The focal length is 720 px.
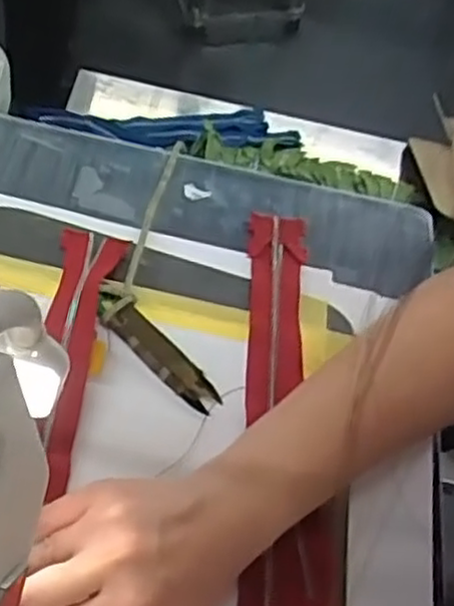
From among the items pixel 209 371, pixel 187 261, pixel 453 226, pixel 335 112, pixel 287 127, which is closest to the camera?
pixel 209 371

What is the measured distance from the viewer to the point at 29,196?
0.493 m

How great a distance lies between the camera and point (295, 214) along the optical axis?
534 millimetres

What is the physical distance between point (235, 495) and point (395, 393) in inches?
4.17

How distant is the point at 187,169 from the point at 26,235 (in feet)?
0.436

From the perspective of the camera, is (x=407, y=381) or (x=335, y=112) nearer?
(x=407, y=381)

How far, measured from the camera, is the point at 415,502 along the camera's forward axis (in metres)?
0.416

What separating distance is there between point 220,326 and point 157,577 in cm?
19.9

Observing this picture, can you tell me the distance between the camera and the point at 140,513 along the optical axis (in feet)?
1.027

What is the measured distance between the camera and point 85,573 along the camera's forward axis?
0.294 meters

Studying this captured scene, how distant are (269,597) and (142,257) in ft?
0.759

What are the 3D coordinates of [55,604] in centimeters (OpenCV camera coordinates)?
(-7.3, 12.9, 28.9)

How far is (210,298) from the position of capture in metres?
0.478

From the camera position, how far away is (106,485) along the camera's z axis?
1.068 ft

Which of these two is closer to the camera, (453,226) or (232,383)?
(232,383)

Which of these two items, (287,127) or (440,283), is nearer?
(440,283)

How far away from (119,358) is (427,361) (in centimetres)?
17.2

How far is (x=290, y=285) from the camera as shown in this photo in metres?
0.492

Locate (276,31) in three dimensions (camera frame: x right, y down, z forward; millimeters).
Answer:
(123, -735, 2174)

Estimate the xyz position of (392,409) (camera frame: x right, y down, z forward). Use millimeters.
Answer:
(86, 58, 390)

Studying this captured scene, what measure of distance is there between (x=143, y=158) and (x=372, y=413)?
0.861ft

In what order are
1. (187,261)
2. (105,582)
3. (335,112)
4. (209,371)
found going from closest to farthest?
(105,582), (209,371), (187,261), (335,112)

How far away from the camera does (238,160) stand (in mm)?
923
